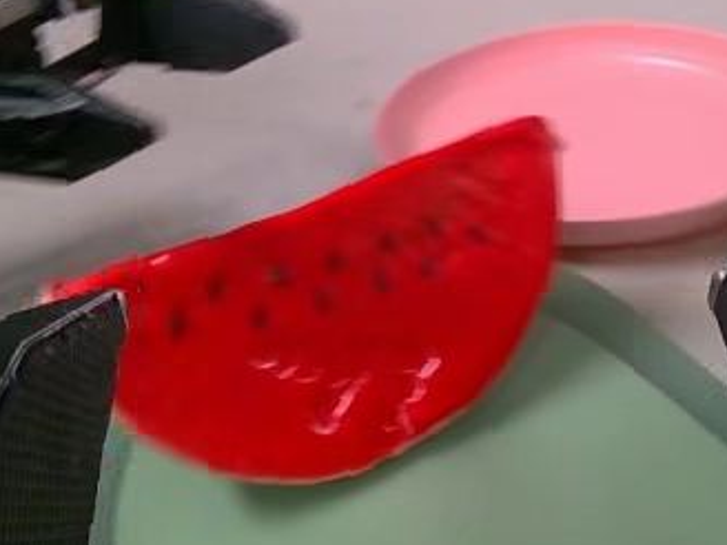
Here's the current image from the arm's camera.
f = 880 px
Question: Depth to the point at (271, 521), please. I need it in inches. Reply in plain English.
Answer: The estimated depth of the point at (271, 521) from the camera is 10.0 inches.

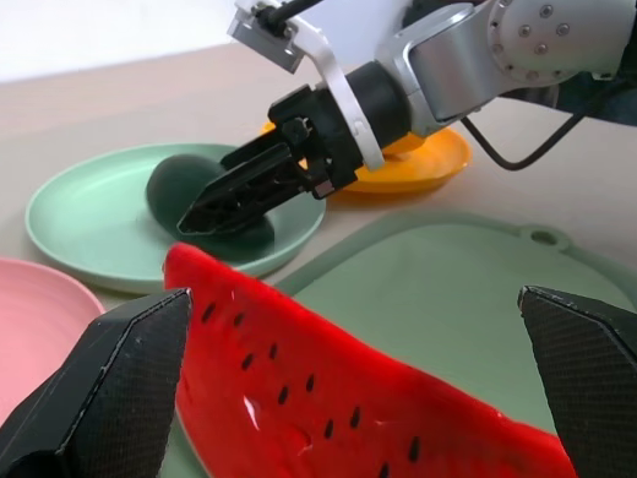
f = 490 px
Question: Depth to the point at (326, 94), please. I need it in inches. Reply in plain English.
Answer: The estimated depth of the point at (326, 94) from the camera is 10.8 inches.

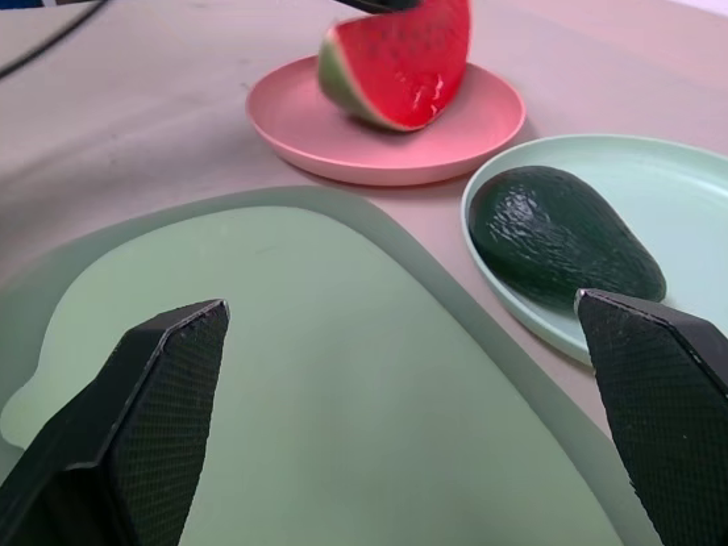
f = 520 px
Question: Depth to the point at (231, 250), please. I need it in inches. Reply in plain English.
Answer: The estimated depth of the point at (231, 250) from the camera is 10.5 inches.

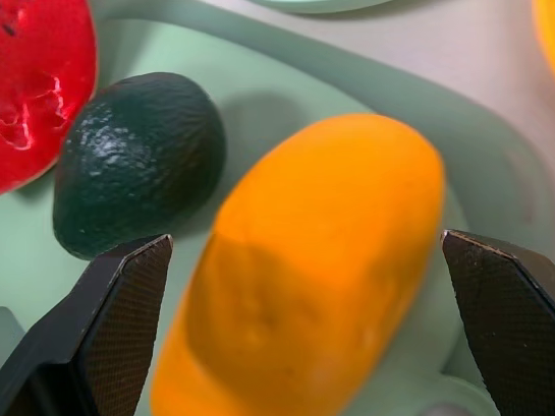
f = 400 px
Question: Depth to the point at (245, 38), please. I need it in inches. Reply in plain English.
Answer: The estimated depth of the point at (245, 38) from the camera is 7.9 inches.

